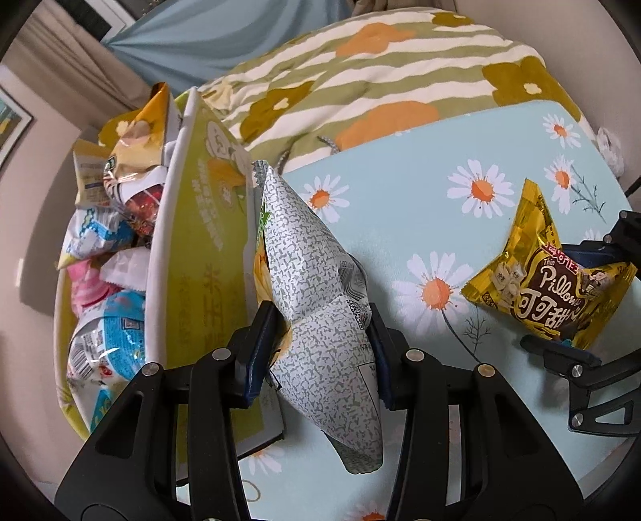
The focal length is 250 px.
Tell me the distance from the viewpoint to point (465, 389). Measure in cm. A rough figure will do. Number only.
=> 6
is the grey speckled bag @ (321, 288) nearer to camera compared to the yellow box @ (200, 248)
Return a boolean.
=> true
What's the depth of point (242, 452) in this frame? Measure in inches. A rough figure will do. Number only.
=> 4
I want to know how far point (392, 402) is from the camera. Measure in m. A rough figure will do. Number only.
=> 0.06
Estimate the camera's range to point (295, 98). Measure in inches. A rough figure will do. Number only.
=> 23
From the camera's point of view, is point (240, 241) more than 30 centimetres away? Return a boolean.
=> false
